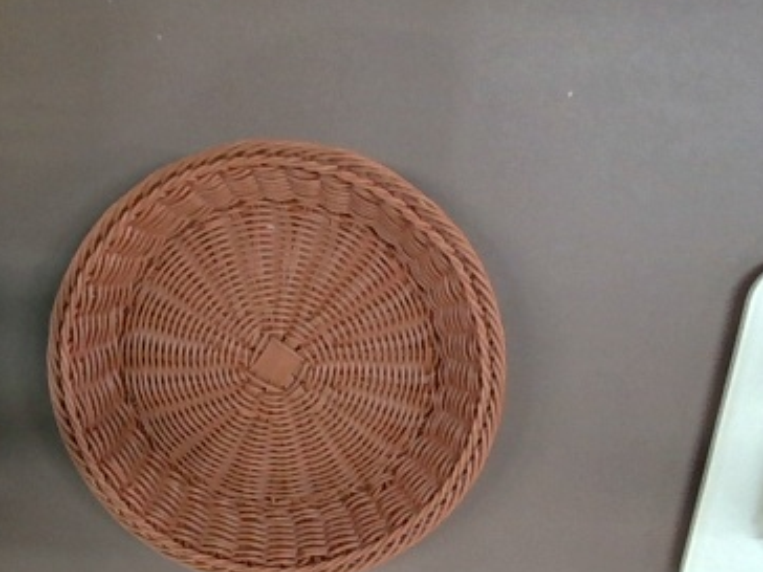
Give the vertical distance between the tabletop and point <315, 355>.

17 millimeters.

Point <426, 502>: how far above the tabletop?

53 millimeters.

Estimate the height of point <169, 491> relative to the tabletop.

31 millimeters.

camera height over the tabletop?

558 millimeters.

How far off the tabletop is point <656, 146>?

0 millimeters.

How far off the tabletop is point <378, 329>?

18 millimeters.

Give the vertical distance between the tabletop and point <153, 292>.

16 millimeters.

